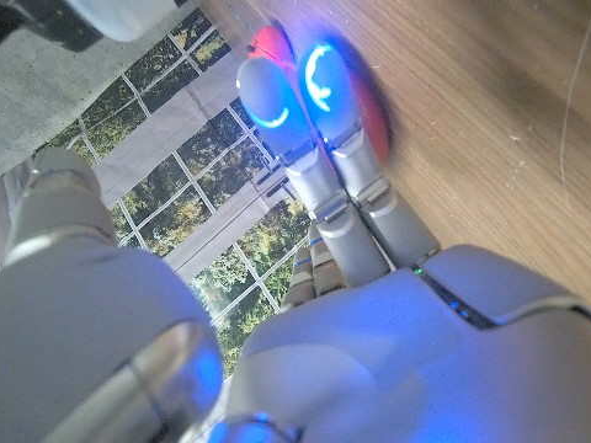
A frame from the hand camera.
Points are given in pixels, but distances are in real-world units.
The distance separating the spot at pixel (282, 228) and the spot at pixel (110, 105) is roughly 708mm.
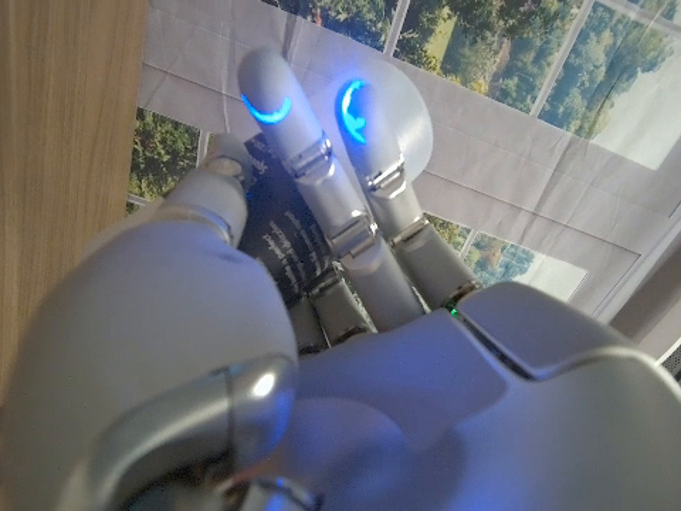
The distance separating the spot at pixel (14, 31) and the spot at pixel (485, 162) is roughly 469mm.
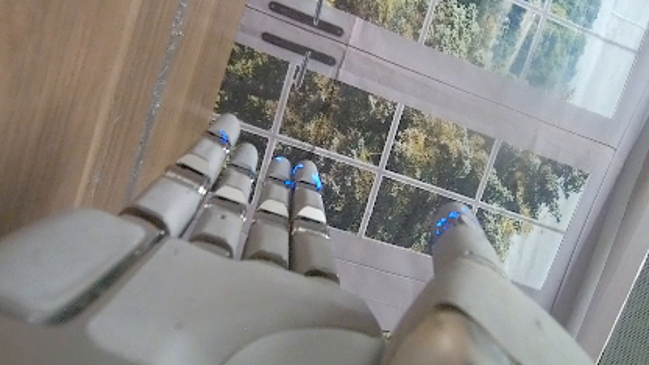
The distance separating the spot at pixel (567, 222) and the spot at pixel (290, 144) is roughly 551mm.
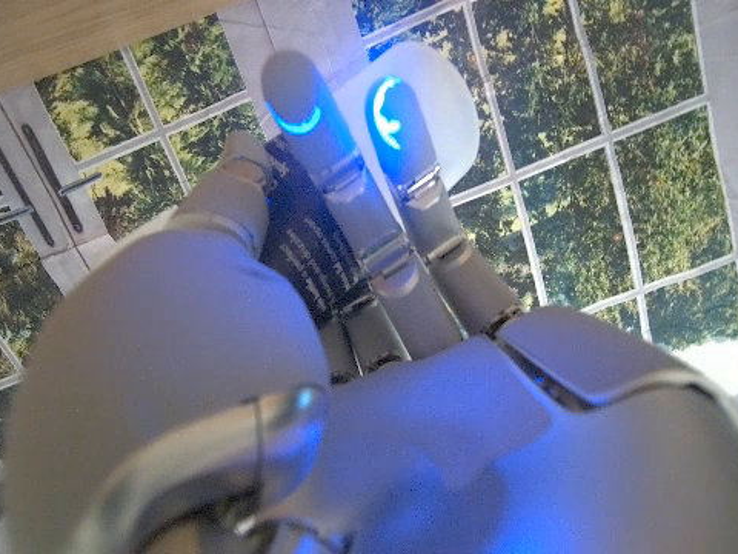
The distance separating the spot at pixel (595, 96) and the spot at pixel (528, 183) is roughly 126mm.
